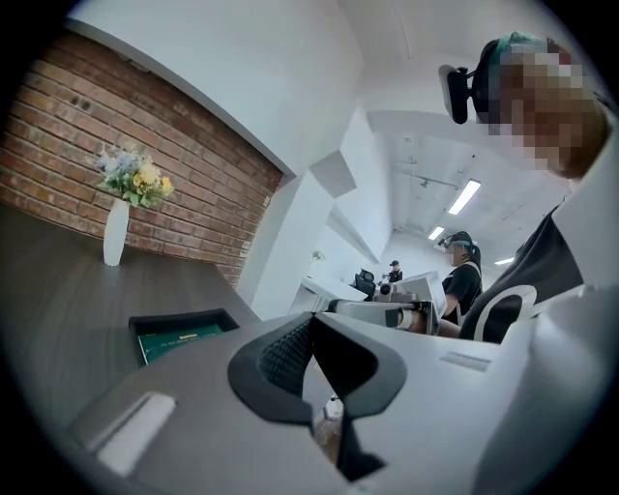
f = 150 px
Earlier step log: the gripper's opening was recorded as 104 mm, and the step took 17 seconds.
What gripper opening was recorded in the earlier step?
The recorded gripper opening was 104 mm.
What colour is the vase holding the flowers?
The vase is white.
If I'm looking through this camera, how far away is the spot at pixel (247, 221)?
81.7cm
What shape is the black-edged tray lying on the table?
The tray is rectangular.
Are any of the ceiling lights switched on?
Yes, there are lit lights on the ceiling.
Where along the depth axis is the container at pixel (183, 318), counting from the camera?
20.8cm
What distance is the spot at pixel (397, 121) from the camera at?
76.4cm
